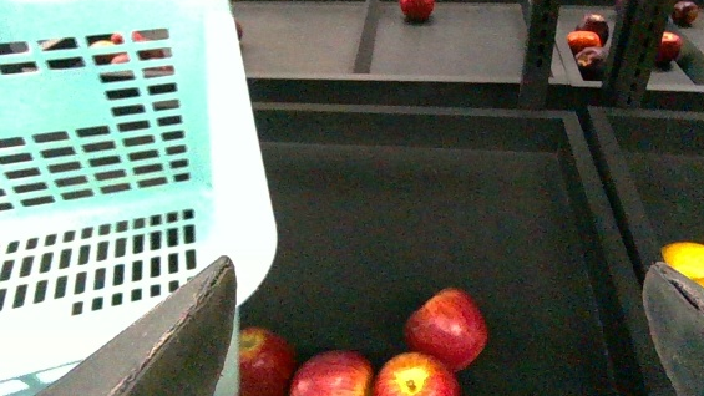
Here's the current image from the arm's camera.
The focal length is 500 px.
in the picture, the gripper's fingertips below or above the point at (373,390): Above
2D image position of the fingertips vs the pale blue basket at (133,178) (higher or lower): Lower
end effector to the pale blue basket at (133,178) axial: 11.5 inches
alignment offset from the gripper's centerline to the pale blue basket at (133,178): Left: 9.5 inches; down: 6.1 inches
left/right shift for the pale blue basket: Left: 9.5 inches
